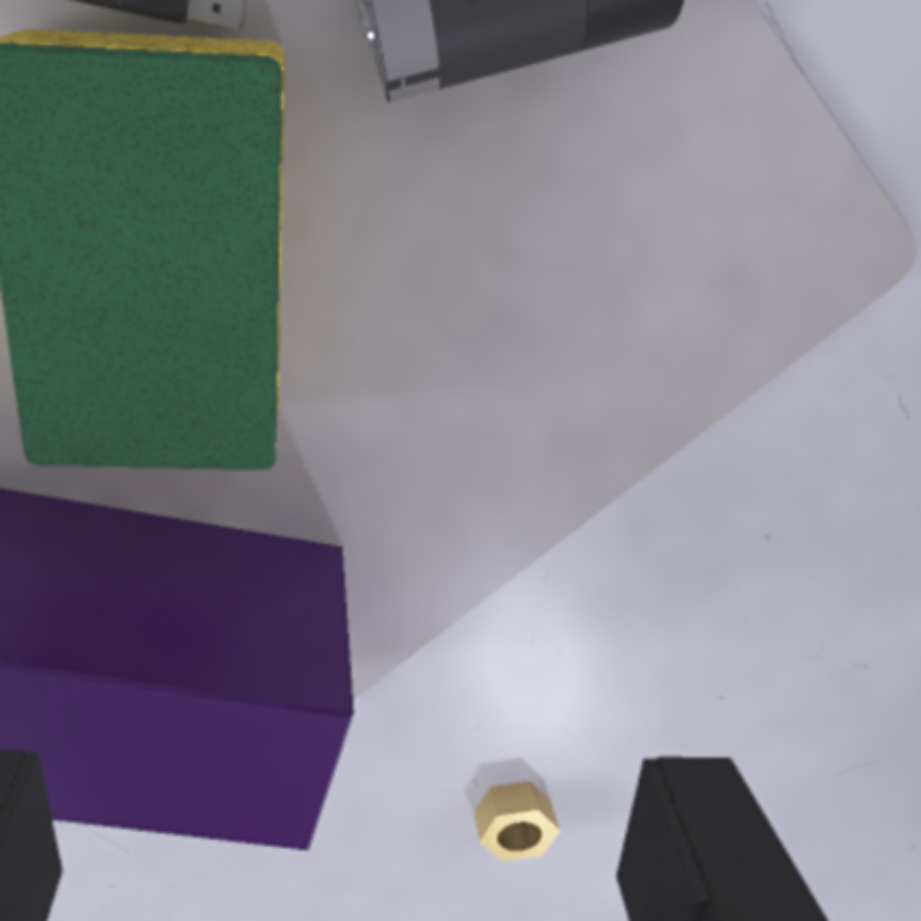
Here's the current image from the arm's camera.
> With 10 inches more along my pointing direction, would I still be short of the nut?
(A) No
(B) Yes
A
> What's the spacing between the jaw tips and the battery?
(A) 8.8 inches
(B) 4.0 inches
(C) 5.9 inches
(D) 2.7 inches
C
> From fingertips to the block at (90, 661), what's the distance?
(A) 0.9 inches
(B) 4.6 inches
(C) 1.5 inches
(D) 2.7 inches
B
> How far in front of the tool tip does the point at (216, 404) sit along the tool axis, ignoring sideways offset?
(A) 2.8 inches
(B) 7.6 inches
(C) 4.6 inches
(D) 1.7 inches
C
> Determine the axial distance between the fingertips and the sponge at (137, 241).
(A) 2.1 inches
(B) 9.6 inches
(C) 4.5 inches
C
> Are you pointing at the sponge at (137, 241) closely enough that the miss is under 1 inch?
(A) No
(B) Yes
A
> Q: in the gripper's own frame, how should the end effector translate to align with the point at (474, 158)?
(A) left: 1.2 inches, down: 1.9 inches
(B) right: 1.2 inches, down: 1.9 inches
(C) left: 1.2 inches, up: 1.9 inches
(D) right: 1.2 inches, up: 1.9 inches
D
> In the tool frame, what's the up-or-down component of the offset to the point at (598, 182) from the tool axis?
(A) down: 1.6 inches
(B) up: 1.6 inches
B
